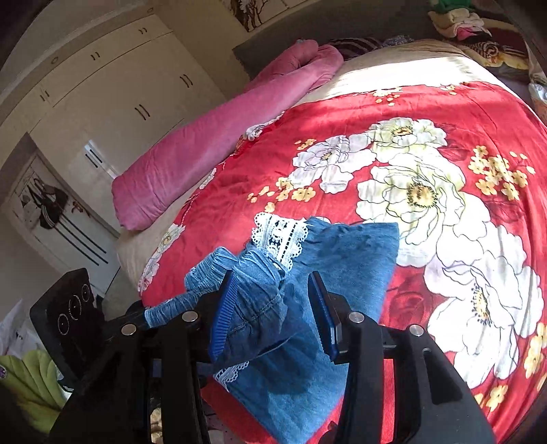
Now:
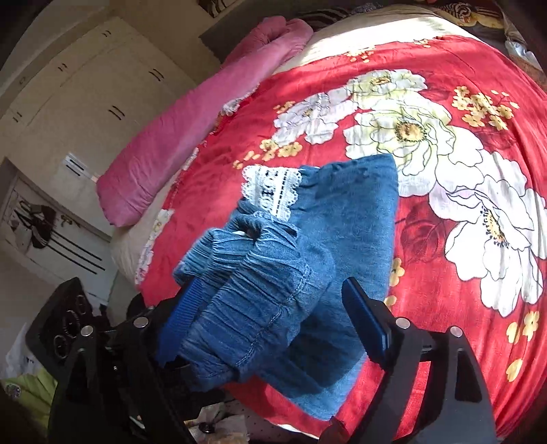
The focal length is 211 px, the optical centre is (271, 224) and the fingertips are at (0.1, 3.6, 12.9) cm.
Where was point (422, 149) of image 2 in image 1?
[429, 216]
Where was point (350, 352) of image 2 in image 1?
[322, 399]
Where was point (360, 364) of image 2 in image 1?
[329, 410]
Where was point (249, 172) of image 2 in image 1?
[261, 219]
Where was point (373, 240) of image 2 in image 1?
[362, 308]
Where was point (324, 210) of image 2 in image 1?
[323, 269]
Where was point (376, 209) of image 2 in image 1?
[371, 280]
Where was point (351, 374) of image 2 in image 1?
[320, 416]
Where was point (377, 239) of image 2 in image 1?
[366, 308]
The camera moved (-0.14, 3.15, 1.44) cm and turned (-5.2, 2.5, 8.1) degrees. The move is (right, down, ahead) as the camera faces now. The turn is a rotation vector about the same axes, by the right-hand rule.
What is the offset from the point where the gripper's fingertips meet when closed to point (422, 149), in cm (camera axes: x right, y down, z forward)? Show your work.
In image 1: (429, 216)
Lens distortion: too large to triangulate
Depth by eye ≈ 16.9 cm
Right of the camera ≈ 15.9 cm
Down from the camera ≈ -8.0 cm
From the fingertips = (right, down, depth) - fingertips = (15.9, -8.0, 16.9) - (0.1, 3.6, 12.9) = (15.8, -11.6, 4.0) cm
Would closing now pinch that exact spot? no
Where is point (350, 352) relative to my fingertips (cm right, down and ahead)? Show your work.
In image 1: (322, 399)
Lens distortion: too large to triangulate
Depth by eye ≈ 11.6 cm
Right of the camera ≈ 5.3 cm
Down from the camera ≈ 8.7 cm
From the fingertips = (right, down, depth) - fingertips = (5.3, 8.7, 11.6) - (0.1, 3.6, 12.9) = (5.2, 5.1, -1.3) cm
Would closing now pinch that exact spot? no
